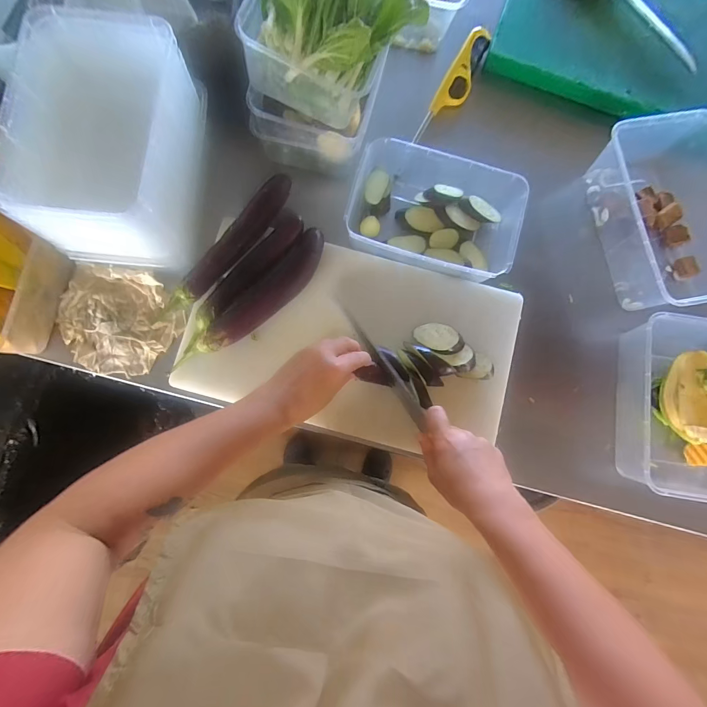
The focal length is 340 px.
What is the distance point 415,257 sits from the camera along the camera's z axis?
45.5 centimetres

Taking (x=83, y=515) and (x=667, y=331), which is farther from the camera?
(x=667, y=331)

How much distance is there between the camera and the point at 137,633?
0.160m

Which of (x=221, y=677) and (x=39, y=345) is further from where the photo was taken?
(x=39, y=345)

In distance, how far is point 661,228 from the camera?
0.558m

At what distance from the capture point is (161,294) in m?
0.457

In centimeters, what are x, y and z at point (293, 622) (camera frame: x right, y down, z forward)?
(-3.1, 13.8, 16.8)

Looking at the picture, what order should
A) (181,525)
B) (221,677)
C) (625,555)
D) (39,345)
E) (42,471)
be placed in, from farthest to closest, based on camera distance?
(625,555) → (42,471) → (39,345) → (181,525) → (221,677)

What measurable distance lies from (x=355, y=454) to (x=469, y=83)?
3.734ft

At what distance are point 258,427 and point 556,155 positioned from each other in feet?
1.985

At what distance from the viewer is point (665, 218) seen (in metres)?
0.555

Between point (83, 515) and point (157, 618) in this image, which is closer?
point (157, 618)

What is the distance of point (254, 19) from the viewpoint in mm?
387

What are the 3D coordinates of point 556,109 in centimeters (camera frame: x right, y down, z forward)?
(31.7, -38.4, 58.3)

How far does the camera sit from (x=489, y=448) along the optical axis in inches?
14.89

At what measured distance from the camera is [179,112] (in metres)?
0.380

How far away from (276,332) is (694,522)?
0.873 m

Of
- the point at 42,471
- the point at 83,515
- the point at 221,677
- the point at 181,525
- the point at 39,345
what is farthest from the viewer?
the point at 42,471

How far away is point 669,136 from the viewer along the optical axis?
548 millimetres

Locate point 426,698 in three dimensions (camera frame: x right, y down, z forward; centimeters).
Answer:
(3.1, 14.9, 14.2)

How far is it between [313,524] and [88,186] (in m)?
0.479

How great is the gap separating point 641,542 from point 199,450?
1.789 meters

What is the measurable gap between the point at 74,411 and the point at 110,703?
0.824 metres
